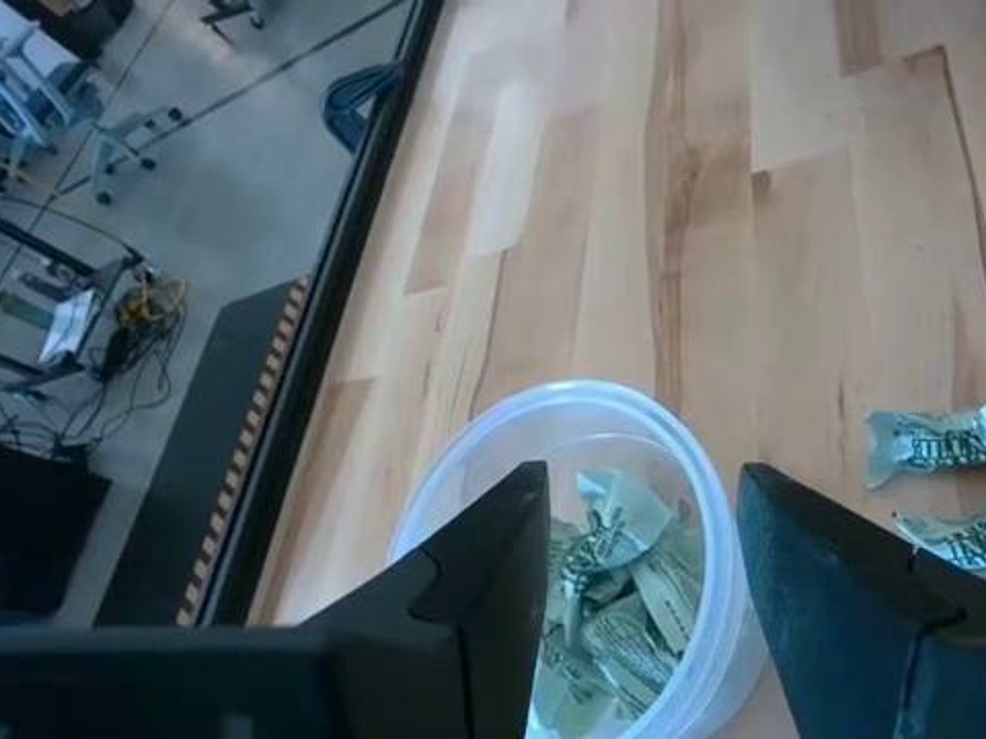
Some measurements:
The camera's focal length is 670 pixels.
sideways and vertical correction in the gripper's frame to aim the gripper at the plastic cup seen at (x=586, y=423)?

To center the plastic cup seen at (x=586, y=423) on the tool axis, the gripper moves 10 mm to the left and 25 mm down.

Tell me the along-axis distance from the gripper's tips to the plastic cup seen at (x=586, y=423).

Along the gripper's pointing direction, the plastic cup seen at (x=586, y=423) lies ahead of the fingertips by 82 mm.

